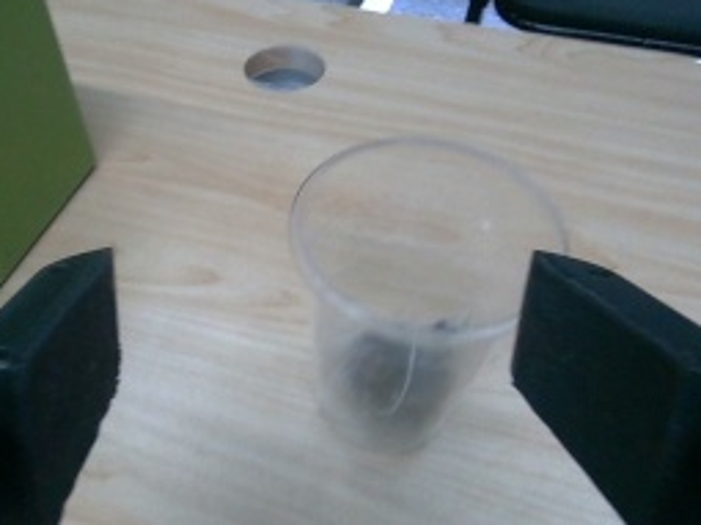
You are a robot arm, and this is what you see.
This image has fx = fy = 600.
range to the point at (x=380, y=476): 21.0 centimetres
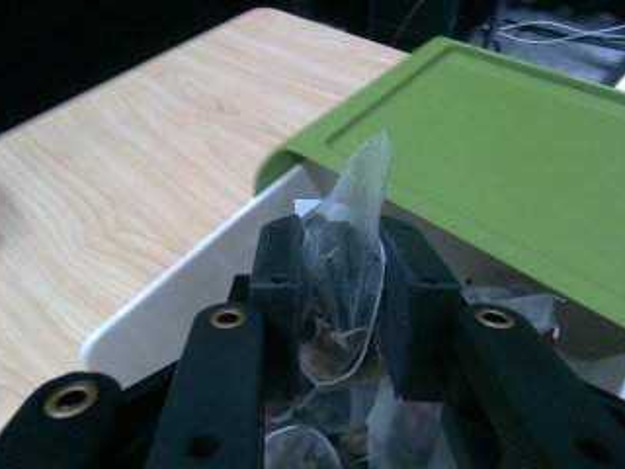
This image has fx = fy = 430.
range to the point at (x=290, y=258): 8.4 centimetres
